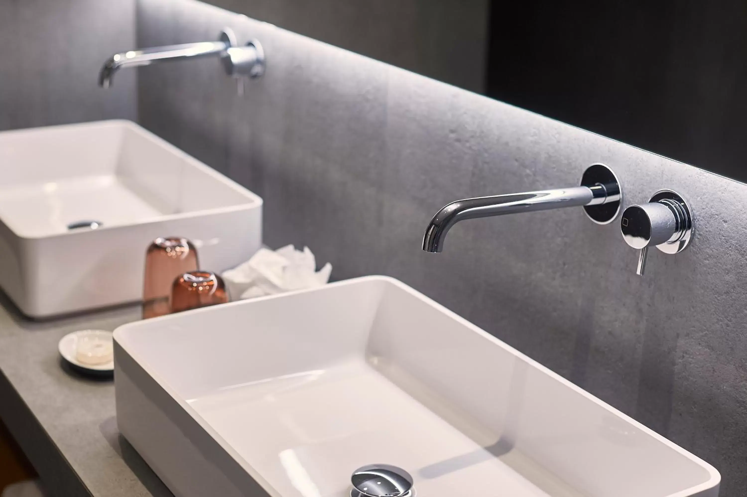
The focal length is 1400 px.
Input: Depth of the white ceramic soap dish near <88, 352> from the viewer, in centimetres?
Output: 169.5 centimetres
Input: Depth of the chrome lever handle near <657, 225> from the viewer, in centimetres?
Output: 142.4 centimetres
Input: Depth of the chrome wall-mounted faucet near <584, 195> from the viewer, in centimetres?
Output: 147.9 centimetres
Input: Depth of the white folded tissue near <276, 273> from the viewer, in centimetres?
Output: 181.5 centimetres
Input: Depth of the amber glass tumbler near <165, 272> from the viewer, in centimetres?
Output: 179.1 centimetres
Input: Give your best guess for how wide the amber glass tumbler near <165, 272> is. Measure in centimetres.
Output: 6.5 centimetres
